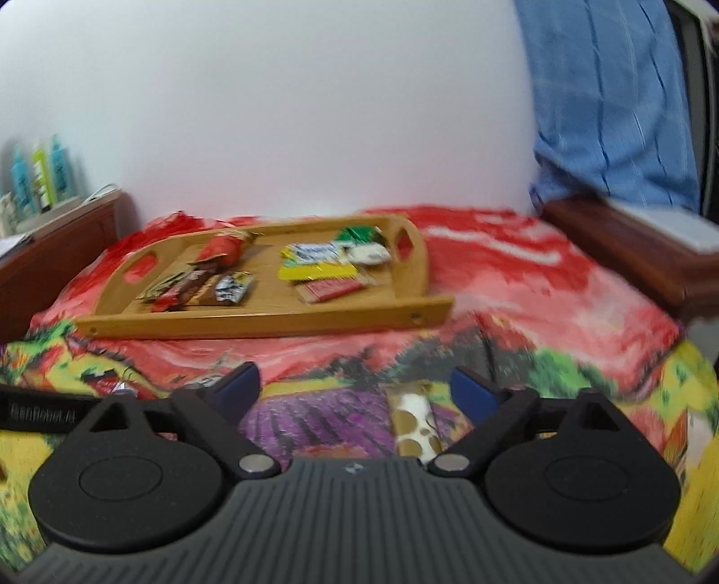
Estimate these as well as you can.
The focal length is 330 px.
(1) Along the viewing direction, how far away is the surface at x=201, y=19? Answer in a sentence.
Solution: From where the picture was taken, the surface at x=201, y=19 is about 48.5cm away.
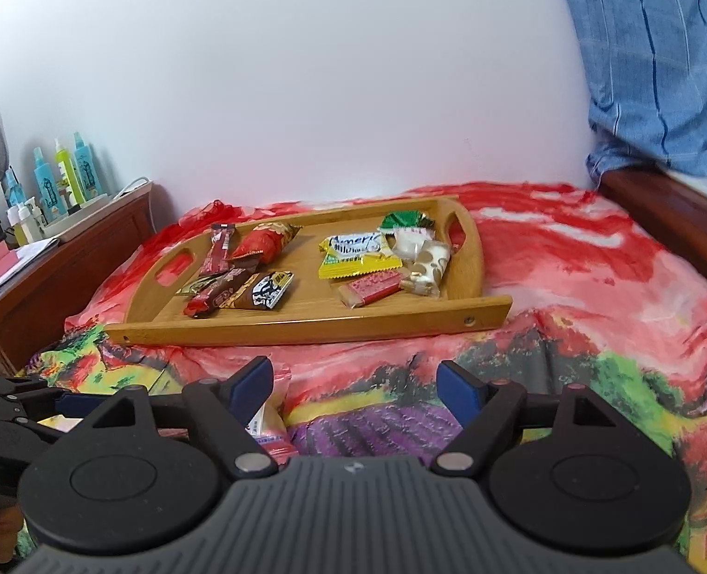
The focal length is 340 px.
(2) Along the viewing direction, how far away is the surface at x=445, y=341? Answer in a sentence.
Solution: From where the picture was taken, the surface at x=445, y=341 is about 24.1cm away.
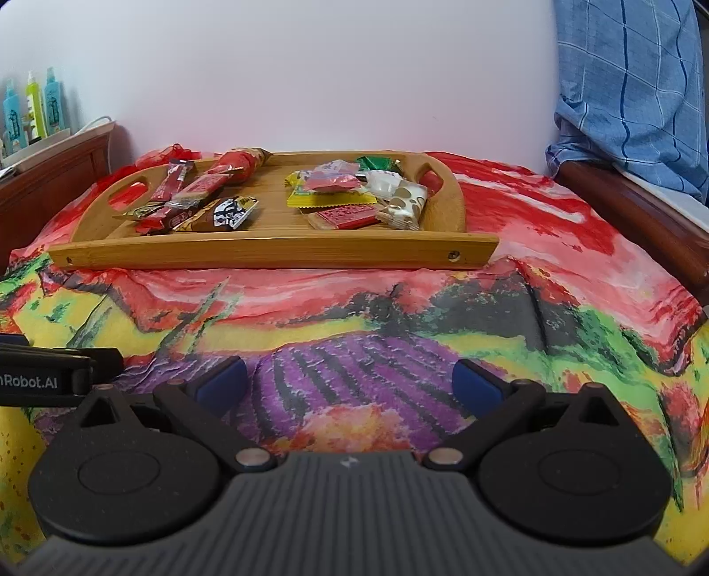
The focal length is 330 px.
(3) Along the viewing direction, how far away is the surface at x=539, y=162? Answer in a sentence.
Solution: From where the picture was taken, the surface at x=539, y=162 is about 58.2cm away.
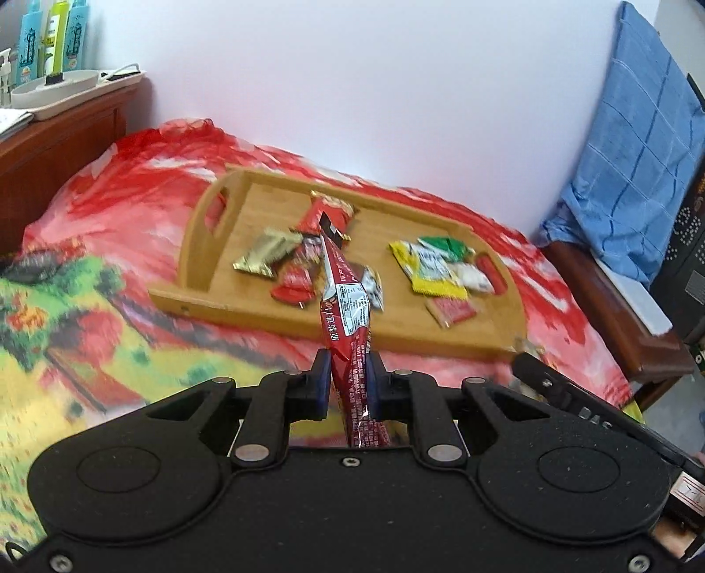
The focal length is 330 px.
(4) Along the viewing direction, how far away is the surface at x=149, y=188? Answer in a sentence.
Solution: From where the picture was taken, the surface at x=149, y=188 is about 36.6cm away.
